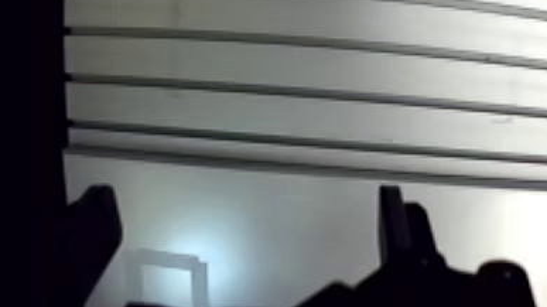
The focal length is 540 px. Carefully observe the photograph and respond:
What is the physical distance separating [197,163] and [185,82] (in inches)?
3.25

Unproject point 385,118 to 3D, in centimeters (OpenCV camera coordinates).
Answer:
(11.0, -3.5, 52.6)

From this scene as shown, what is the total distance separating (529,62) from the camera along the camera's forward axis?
494mm

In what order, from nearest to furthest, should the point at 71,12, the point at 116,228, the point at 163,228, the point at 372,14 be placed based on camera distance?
the point at 116,228, the point at 372,14, the point at 71,12, the point at 163,228

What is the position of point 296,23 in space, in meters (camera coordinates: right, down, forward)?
(0.020, -0.124, 0.508)

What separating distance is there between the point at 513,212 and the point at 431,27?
0.215 metres

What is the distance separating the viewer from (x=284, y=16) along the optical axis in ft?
1.665

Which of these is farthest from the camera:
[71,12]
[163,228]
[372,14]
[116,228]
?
[163,228]

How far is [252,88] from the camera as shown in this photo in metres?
0.538

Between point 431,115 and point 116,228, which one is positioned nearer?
point 116,228

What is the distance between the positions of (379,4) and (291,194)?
0.679 ft

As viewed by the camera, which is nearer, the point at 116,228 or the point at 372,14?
the point at 116,228

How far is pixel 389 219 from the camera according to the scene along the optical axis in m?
0.143

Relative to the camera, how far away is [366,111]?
526 millimetres

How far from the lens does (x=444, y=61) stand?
502mm

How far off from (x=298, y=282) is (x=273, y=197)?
0.331 feet

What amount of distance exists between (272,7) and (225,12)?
1.80 inches

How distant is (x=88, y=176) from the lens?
1.865ft

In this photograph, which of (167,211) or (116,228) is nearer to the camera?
(116,228)

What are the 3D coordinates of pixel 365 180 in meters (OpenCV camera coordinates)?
(0.091, 0.027, 0.535)

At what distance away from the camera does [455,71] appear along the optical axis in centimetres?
50.3

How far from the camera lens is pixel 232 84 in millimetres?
538

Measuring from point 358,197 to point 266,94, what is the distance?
0.138m
